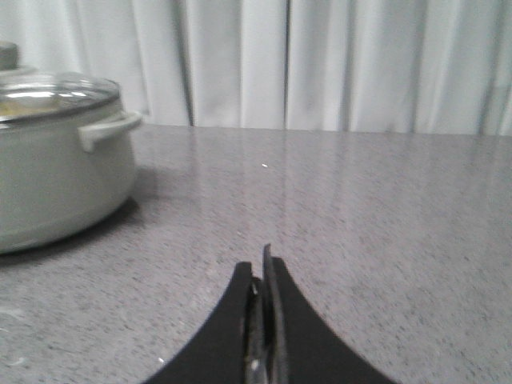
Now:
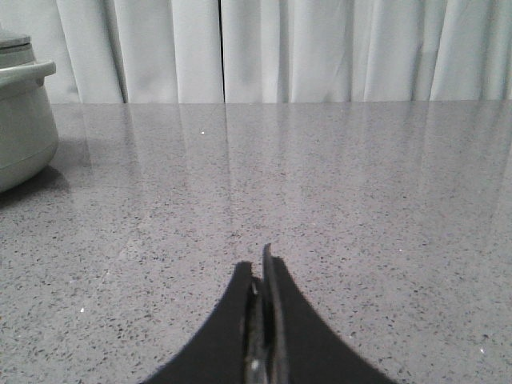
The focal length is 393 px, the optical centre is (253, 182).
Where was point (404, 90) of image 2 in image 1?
[472, 124]
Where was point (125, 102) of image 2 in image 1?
[192, 125]
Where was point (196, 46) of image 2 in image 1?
[261, 76]
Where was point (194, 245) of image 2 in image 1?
hidden
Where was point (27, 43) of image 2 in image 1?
[117, 94]
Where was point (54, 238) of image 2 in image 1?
[134, 279]
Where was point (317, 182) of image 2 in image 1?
[375, 235]
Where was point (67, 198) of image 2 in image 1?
[144, 235]
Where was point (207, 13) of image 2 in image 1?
[274, 45]
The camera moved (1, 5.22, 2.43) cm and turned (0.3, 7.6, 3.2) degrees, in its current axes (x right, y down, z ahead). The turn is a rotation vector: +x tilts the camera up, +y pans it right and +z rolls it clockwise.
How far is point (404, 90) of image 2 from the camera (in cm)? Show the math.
In image 1: (472, 124)
Lens distortion: small
With the camera's turn undone = (472, 124) rotated by (-0.3, -7.6, -3.2) degrees = (405, 120)
Shift in y = 120 - 90 = 30 px
Pixels from centre = 120 - 182 = -62 px
Depth = (focal length · move down - pixels from centre · move ahead) / shift = (393 · 5.22 - (-62) · 2.43) / 30 = (2051.46 - (-150.66)) / 30 = 2202.12 / 30 = 73.4 cm
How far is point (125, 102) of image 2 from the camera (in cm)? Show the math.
In image 1: (192, 125)
Lens distortion: small
With the camera's turn undone = (192, 125) rotated by (-0.3, -7.6, -3.2) degrees = (134, 130)
Shift in y = 130 - 102 = 28 px
Pixels from centre = 130 - 182 = -52 px
Depth = (focal length · move down - pixels from centre · move ahead) / shift = (393 · 5.22 - (-52) · 2.43) / 28 = (2051.46 - (-126.36)) / 28 = 2177.82 / 28 = 77.8 cm
